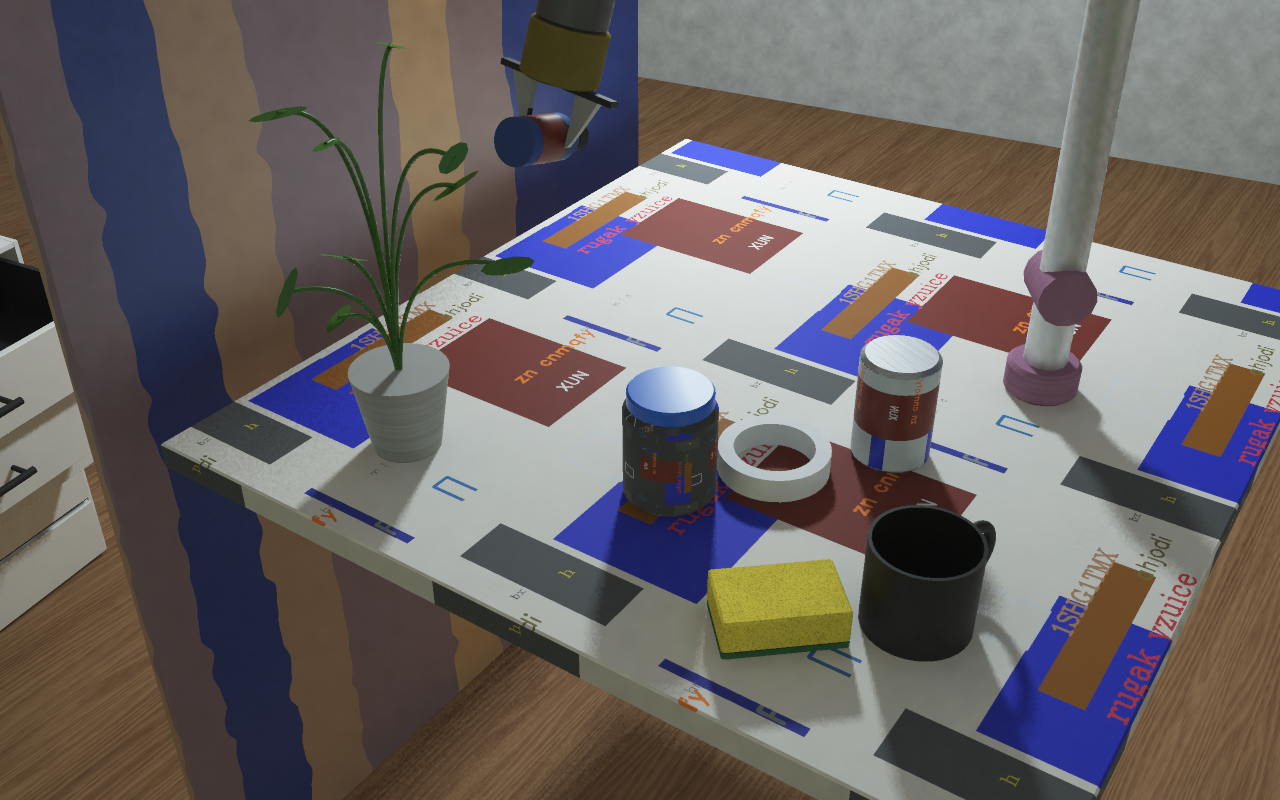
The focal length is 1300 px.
3D distance between the mug @ <918, 602> and the can @ <895, 403> - 241 millimetres
less depth (the can @ <895, 403> vs the mug @ <918, 602>) - the mug
spatial distance the bottle @ <535, 139> to pixel <772, 501> - 384 millimetres
depth order pixel <772, 501> vs pixel <273, 560> - farther - pixel <273, 560>
the bottle @ <535, 139> distance from lens - 1143 millimetres
straight-line distance pixel <444, 266> to pixel <273, 560> - 618 millimetres
distant one of pixel <462, 342>, pixel <444, 266> - pixel <462, 342>
viewer distance to pixel <937, 541> - 1049 millimetres
